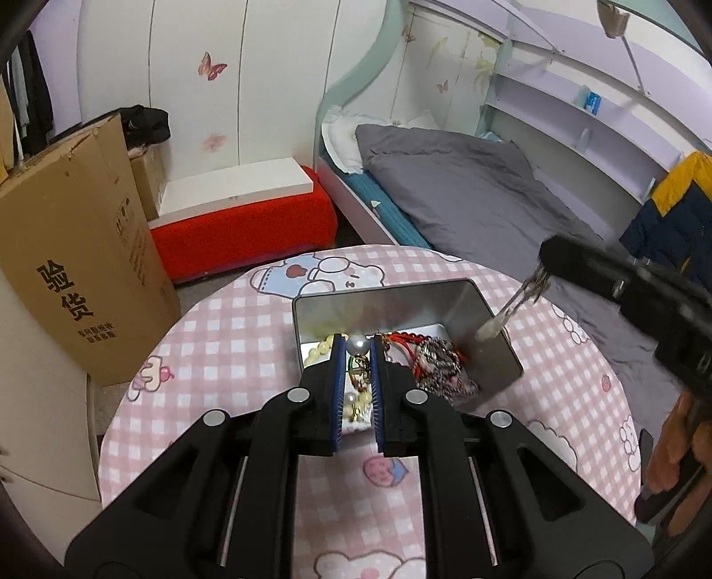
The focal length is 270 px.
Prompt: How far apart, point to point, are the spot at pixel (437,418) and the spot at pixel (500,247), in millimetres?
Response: ~791 millimetres

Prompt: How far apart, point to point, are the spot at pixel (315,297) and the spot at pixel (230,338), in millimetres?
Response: ~98 millimetres

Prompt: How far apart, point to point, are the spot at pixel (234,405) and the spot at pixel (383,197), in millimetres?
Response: ~886 millimetres

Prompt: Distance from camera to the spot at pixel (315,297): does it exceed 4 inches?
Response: Yes

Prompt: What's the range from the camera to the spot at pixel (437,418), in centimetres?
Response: ~6.7 centimetres

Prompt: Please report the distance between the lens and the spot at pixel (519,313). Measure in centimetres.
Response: ~28.4 centimetres

